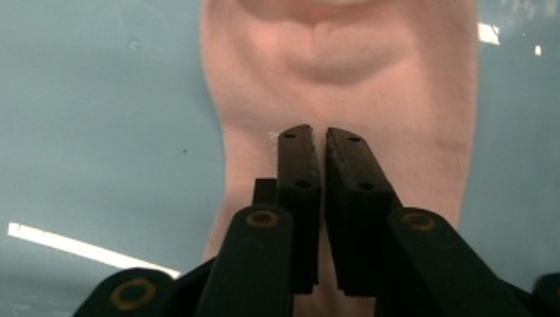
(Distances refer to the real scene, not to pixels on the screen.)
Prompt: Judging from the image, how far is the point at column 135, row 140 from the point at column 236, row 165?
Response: Estimated: 3.8 cm.

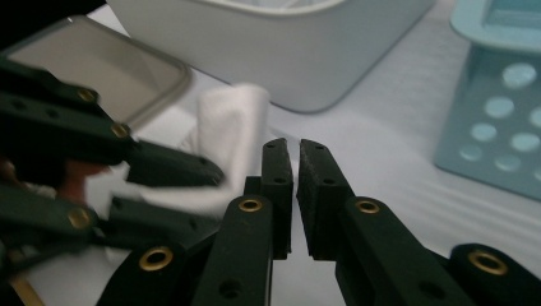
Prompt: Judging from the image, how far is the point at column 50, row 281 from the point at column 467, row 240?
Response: Estimated: 22.5 cm.

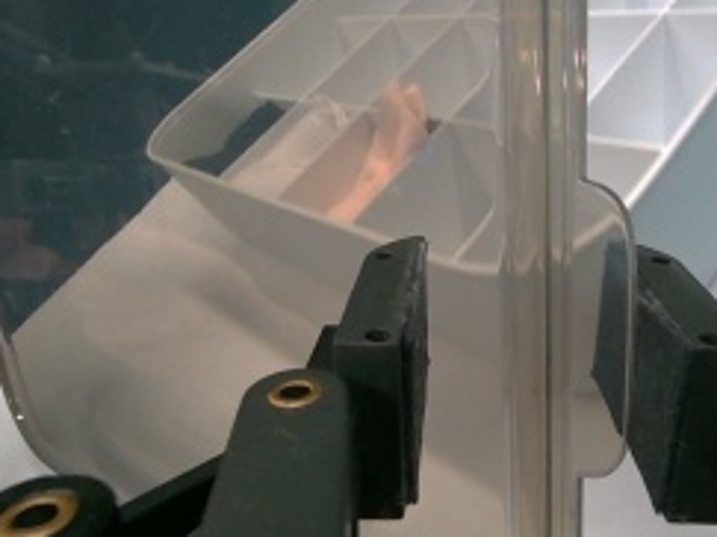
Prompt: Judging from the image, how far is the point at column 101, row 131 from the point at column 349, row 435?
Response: Estimated: 21.5 cm.

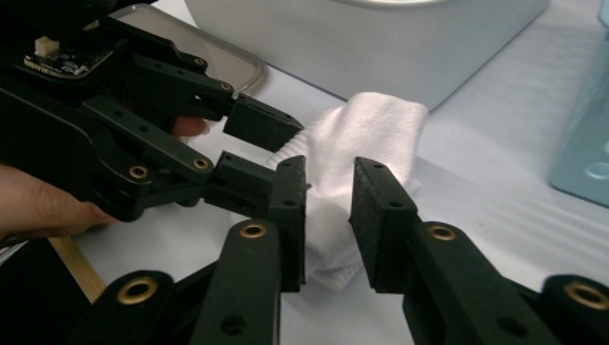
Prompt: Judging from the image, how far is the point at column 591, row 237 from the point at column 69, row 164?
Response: Estimated: 21.0 cm.

